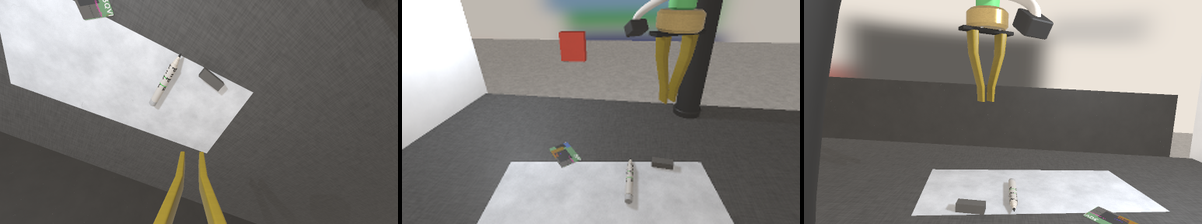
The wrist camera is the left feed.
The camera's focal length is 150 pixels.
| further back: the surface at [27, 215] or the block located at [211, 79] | the surface at [27, 215] |
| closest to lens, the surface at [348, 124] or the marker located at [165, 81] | the marker located at [165, 81] |
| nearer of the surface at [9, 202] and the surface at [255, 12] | the surface at [255, 12] |
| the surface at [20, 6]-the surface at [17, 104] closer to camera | the surface at [20, 6] |
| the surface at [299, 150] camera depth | 407 mm |
